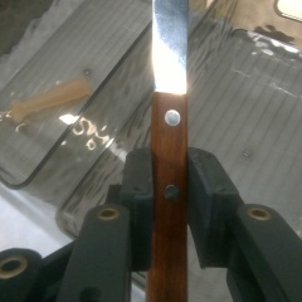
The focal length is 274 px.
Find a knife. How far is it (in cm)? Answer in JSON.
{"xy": [168, 151], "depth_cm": 8.5}
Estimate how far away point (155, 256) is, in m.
0.09
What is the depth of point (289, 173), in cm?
22.7
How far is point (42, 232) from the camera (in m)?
0.24
